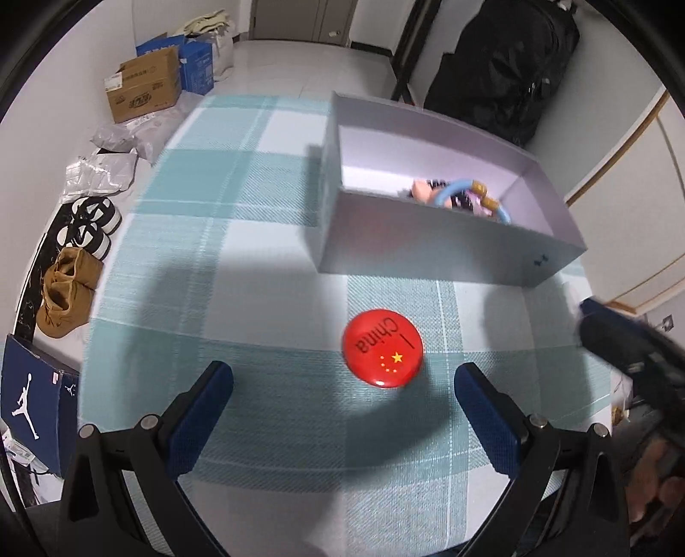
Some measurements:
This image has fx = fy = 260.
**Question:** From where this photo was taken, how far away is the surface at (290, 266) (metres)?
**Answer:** 0.143 m

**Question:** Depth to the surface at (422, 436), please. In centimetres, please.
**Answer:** 11.7 cm

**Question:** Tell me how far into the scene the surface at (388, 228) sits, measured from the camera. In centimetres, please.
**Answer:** 11.0 cm

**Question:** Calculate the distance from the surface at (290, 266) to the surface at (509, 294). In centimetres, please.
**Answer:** 15.6 cm

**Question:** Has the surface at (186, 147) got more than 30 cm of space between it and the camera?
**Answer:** No

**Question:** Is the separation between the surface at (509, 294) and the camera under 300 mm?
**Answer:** Yes

